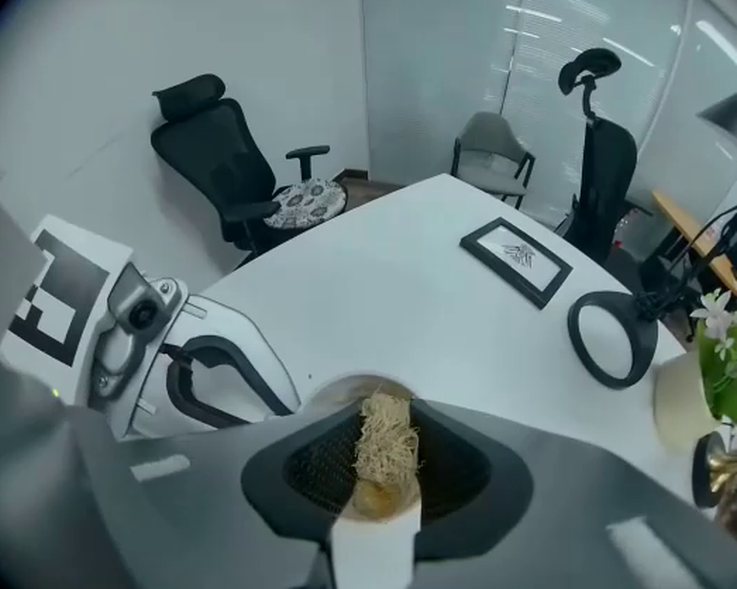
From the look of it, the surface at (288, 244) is 0.337 metres from the camera.
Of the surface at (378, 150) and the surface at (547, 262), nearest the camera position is the surface at (547, 262).
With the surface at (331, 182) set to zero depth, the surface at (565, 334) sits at -0.841 metres.
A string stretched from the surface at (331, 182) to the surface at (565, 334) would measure 1.141 metres.
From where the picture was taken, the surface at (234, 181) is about 0.867 metres away.
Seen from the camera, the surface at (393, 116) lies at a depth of 1.439 metres.
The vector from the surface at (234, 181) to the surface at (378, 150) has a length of 1.371 metres.
